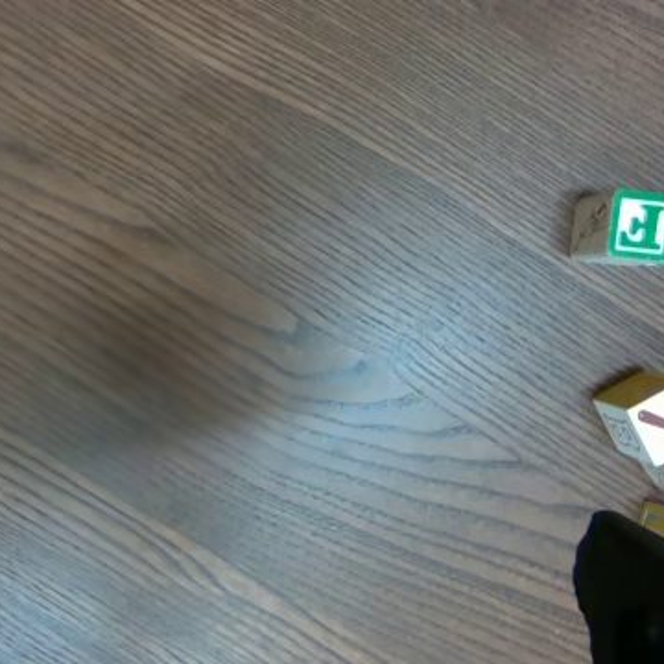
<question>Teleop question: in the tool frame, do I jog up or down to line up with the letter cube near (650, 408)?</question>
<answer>Go down.</answer>
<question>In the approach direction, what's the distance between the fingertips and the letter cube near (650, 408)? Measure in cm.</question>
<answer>I'd say 15.7 centimetres.</answer>
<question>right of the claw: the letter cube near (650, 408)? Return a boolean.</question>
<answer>true</answer>
